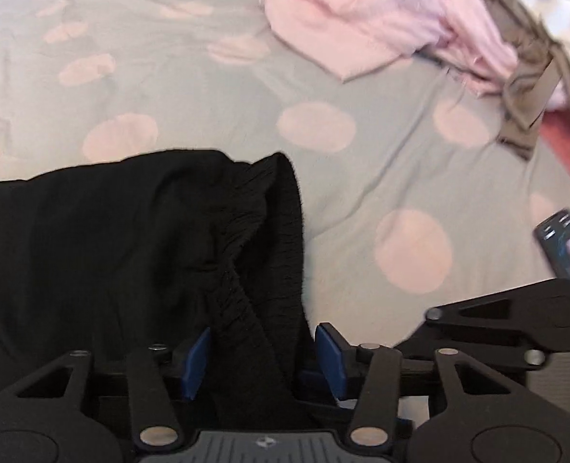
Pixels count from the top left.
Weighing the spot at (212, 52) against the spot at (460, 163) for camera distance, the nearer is the spot at (460, 163).
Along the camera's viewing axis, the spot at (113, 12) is 42.7 cm out.
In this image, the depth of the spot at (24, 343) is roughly 17.6 cm.
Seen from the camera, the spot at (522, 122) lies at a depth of 33.7 cm.
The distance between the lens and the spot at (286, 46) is 38.1 cm.
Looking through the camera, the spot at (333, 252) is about 25.4 cm away.
